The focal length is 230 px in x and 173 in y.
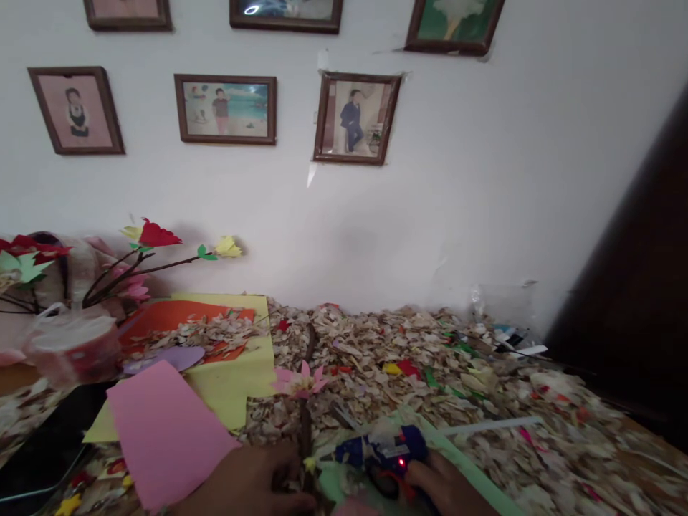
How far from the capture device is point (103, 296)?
39.1 centimetres

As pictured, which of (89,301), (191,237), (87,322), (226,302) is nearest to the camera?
(87,322)

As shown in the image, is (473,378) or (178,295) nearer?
(473,378)

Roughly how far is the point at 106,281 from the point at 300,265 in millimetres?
416

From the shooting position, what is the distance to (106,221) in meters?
0.476

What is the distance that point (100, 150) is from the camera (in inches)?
15.85

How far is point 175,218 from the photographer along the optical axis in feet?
1.636

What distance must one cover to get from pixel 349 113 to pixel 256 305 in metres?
0.606

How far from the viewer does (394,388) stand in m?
0.433

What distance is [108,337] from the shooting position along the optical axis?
31.7cm

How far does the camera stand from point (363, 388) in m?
0.413

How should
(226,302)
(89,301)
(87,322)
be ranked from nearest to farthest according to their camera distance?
(87,322) < (89,301) < (226,302)

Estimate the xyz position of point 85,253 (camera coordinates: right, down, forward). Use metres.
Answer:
(-0.514, -0.012, 0.370)

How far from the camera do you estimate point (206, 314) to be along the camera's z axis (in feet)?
1.703

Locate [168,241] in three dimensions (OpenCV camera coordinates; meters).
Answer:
(-0.347, -0.044, 0.395)

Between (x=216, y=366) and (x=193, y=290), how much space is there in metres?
0.298

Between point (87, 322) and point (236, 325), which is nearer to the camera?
point (87, 322)

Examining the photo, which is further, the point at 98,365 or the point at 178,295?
the point at 178,295

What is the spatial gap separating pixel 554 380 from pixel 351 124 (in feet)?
2.483

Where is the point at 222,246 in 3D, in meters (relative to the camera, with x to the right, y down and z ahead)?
(-0.280, -0.034, 0.483)

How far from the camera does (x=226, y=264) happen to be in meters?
0.553

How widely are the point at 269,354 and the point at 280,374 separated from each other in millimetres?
54

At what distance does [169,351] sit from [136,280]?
221 mm
